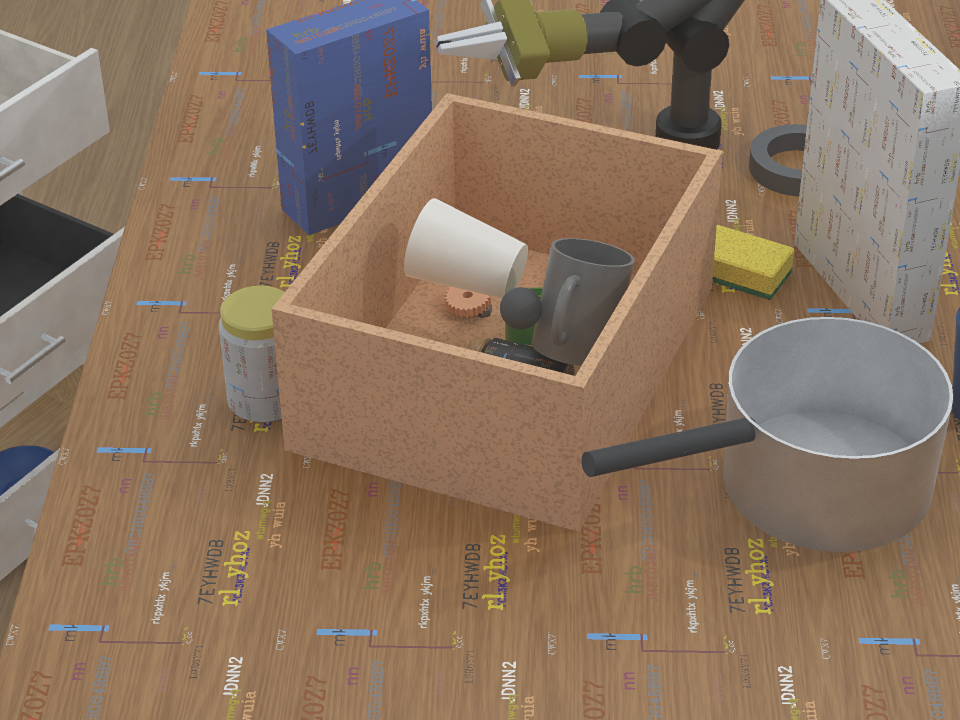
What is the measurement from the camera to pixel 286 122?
7.036 ft

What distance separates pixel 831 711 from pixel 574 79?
102.5 cm

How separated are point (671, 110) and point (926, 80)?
1.595 ft

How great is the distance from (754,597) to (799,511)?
0.088 meters

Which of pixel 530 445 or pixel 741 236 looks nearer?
pixel 530 445

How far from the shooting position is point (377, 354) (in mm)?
1804

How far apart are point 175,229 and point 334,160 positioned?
19.8cm

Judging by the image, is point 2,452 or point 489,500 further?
point 2,452

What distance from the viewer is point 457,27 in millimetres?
2558

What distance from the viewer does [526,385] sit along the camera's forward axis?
1.756m

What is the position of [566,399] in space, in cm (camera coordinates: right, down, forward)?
(7.5, 3.4, 174.7)

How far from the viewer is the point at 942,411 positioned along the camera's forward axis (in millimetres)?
1836

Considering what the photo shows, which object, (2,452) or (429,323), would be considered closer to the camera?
(429,323)

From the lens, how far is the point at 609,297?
6.144 feet

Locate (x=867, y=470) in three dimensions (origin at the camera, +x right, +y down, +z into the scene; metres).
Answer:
(0.336, 0.096, 1.750)

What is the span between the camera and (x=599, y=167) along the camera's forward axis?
2074 mm

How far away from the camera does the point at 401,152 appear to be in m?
2.022
